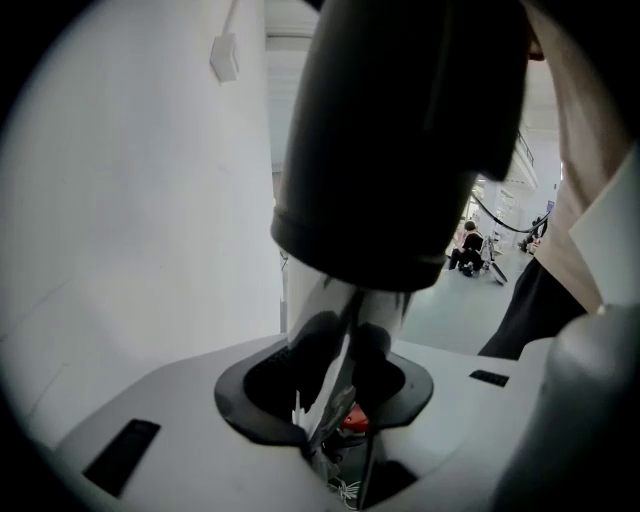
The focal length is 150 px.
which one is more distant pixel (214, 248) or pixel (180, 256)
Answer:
pixel (214, 248)
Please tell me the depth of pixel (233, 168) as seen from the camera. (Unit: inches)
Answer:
approx. 14.5 inches
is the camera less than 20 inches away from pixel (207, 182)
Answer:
yes
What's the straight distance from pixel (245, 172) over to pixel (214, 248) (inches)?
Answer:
approx. 15.9 inches
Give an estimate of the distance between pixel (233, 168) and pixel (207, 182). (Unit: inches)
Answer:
approx. 7.5 inches
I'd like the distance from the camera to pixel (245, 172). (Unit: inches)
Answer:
approx. 19.7 inches
